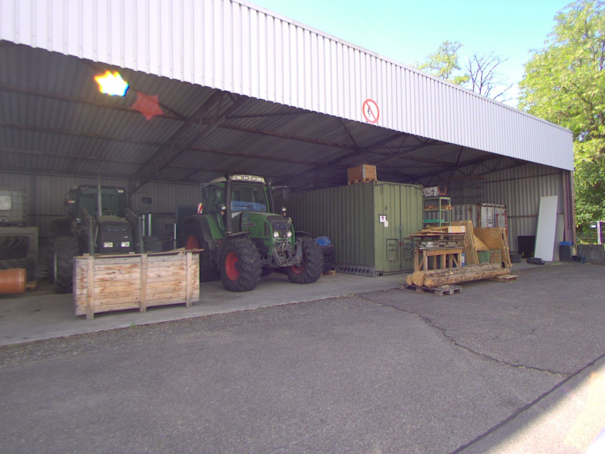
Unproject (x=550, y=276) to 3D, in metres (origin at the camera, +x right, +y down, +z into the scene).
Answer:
(7.38, 1.40, 11.17)

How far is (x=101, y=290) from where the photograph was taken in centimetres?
660

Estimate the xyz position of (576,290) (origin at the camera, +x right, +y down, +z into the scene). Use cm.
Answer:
(621, 138, 849)

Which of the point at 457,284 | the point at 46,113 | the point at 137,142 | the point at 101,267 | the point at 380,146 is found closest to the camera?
the point at 101,267

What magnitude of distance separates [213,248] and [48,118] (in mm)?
6799

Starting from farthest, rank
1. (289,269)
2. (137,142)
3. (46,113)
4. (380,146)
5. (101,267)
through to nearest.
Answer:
(380,146) > (137,142) > (46,113) > (289,269) > (101,267)

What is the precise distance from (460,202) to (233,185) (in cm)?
1410

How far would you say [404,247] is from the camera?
496 inches

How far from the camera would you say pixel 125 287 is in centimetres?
679

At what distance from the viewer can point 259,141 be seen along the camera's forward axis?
15602mm

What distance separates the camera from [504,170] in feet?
62.7

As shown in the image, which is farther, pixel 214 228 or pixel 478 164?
pixel 478 164

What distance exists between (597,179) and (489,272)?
792 inches

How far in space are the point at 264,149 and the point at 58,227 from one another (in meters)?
8.32

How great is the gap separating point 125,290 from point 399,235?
8451 mm

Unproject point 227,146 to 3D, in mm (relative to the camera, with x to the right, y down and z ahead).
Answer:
(-3063, -3178, 15905)

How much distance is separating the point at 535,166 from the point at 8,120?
68.5 feet

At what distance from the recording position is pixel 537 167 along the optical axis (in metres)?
17.8

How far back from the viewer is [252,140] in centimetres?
1541

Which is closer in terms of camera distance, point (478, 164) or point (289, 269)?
point (289, 269)

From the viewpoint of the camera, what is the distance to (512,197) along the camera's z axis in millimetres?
18842

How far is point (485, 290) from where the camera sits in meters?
8.76

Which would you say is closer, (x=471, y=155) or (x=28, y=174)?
(x=28, y=174)
